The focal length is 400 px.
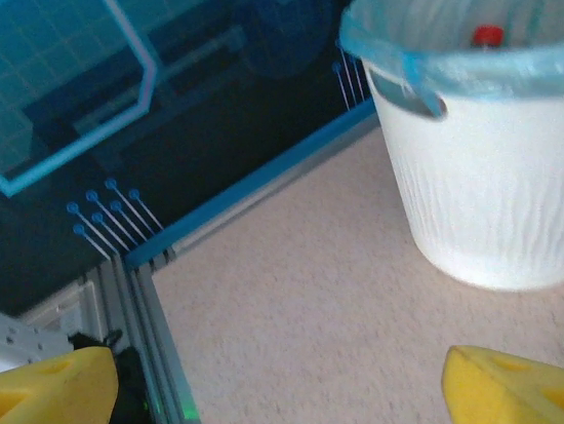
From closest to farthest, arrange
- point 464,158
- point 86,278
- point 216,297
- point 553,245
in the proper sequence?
point 464,158 → point 553,245 → point 216,297 → point 86,278

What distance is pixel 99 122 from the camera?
23.62 inches

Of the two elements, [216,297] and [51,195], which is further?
[51,195]

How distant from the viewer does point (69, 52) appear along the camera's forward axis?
1.757 ft

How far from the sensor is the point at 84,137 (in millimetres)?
600

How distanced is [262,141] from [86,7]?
0.344 m

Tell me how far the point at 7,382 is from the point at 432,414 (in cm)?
41.3

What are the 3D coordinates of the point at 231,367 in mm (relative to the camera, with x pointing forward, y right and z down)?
(499, -64, 194)

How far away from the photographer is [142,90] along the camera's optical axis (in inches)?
23.81

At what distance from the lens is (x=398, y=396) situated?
16.24 inches

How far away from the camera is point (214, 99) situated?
0.663 m

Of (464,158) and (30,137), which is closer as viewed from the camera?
(464,158)

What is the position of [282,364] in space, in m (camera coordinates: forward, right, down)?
(0.478, 0.000, 0.183)

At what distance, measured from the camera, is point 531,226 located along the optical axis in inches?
13.82

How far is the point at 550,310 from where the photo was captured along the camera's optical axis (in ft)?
1.380

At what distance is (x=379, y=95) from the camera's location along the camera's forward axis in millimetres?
346

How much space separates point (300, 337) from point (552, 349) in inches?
10.34

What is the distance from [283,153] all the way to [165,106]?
24.5 centimetres

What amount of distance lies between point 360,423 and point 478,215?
23.8 cm

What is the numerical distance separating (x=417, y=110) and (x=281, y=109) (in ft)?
1.462

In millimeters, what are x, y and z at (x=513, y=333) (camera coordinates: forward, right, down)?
(418, 240, 126)

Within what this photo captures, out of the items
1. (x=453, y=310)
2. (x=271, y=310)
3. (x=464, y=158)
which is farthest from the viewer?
(x=271, y=310)

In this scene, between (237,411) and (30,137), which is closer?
(237,411)
